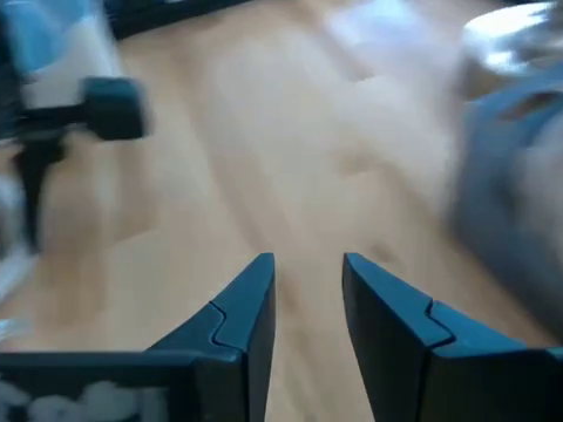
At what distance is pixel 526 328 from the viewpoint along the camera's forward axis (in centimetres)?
21.0

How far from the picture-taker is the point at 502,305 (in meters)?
0.22

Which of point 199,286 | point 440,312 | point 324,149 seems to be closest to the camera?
point 440,312

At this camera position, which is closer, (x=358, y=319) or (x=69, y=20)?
(x=358, y=319)

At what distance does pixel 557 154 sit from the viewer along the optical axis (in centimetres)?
20.5

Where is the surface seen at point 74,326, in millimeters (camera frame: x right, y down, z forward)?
(-127, 71, 233)

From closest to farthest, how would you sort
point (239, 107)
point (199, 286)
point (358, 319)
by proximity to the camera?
point (358, 319)
point (199, 286)
point (239, 107)

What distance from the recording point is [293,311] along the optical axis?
228mm

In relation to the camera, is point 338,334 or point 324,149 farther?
point 324,149

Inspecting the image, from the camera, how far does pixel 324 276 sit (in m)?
0.24

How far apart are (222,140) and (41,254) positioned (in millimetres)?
159

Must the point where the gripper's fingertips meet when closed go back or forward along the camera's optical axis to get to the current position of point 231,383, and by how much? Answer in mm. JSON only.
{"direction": "back", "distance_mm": 62}

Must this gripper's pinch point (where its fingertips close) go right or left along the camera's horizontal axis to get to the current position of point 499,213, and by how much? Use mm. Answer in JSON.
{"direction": "right", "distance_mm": 105}

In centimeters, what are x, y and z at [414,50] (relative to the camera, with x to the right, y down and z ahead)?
(13.1, -15.8, 37.4)

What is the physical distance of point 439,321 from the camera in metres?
0.07

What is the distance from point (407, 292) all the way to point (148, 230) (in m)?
0.23

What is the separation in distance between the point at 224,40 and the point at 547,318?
1.241ft

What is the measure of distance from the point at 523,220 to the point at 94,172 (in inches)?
11.89

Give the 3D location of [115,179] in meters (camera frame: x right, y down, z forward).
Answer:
(-0.132, -0.025, 0.302)

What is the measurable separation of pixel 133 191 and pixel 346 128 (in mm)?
179

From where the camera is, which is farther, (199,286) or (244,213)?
(244,213)

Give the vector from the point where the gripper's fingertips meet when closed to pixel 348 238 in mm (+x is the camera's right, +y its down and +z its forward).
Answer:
(35, 0, 145)

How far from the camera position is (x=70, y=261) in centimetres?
26.1

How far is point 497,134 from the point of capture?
211mm

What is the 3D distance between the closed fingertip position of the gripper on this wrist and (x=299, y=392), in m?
0.12

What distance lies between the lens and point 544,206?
7.45 inches

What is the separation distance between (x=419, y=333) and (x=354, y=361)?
15.5cm
